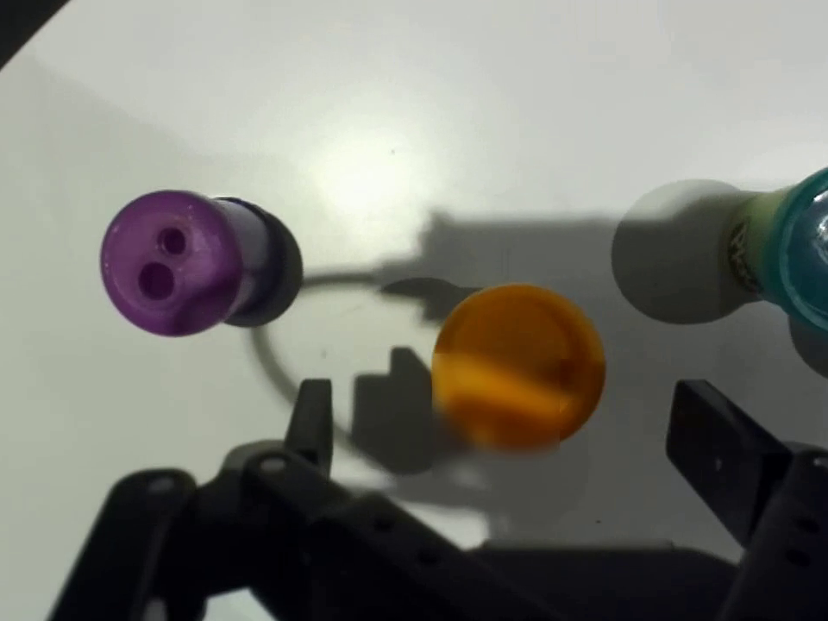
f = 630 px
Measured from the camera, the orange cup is 189mm away.
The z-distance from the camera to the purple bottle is 191mm.
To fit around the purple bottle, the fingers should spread 42mm.
